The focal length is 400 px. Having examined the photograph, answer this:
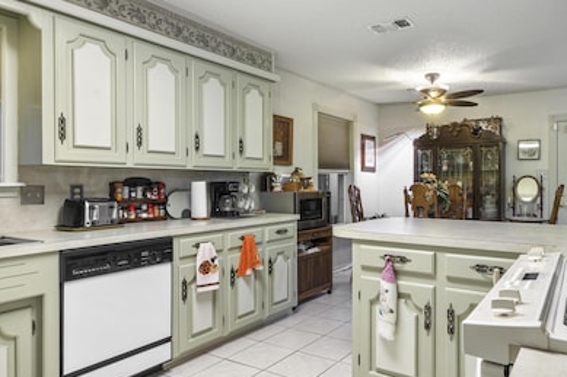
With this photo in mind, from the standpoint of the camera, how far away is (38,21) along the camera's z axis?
2.37 m

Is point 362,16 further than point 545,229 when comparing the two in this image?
Yes

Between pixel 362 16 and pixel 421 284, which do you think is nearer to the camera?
pixel 421 284

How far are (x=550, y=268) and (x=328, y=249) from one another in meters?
3.21

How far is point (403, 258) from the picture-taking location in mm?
1982

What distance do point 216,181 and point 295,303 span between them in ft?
4.31

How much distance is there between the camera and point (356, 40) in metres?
3.36

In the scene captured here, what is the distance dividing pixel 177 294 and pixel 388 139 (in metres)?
4.36

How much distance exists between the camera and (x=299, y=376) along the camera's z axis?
2.48m

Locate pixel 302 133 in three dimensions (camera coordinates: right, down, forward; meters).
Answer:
(0.25, -0.64, 4.60)

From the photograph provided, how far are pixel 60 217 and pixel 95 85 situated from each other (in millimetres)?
849

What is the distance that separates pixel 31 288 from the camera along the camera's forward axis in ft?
6.80

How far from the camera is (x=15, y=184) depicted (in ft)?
8.21

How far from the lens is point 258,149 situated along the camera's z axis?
12.0ft

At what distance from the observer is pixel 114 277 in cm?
237

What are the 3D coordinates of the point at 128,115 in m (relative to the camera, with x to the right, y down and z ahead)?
(-0.96, -0.47, 2.76)

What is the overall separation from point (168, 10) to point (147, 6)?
0.15 meters

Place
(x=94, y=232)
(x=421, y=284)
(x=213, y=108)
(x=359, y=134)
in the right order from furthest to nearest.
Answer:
(x=359, y=134)
(x=213, y=108)
(x=94, y=232)
(x=421, y=284)

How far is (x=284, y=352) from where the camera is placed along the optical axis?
2.85 m

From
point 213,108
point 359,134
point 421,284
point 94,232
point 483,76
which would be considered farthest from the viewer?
point 359,134

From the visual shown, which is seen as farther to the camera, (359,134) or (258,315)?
(359,134)

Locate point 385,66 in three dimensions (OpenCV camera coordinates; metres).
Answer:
(1.09, -1.29, 4.05)

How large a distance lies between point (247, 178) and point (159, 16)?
157 centimetres
